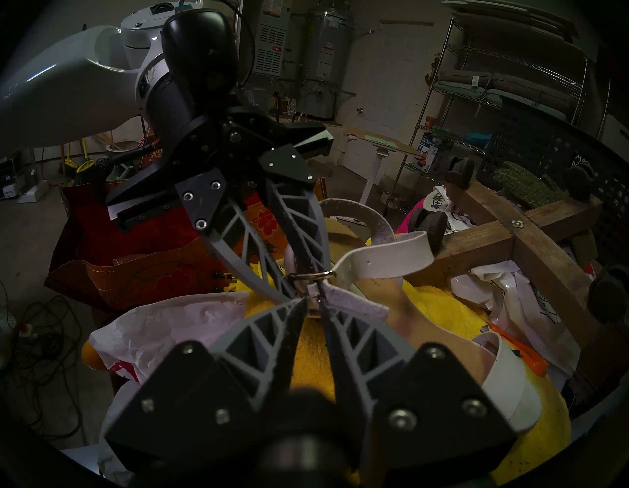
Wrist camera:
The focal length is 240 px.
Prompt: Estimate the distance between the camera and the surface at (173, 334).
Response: Looks like 16.8 centimeters.

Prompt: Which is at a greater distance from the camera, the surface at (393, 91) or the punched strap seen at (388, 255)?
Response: The surface at (393, 91) is the more distant one.

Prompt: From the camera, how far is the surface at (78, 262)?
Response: Roughly 18.0 centimeters.

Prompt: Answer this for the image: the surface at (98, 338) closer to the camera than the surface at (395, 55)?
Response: Yes

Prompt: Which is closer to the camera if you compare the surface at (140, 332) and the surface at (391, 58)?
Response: Closer: the surface at (140, 332)

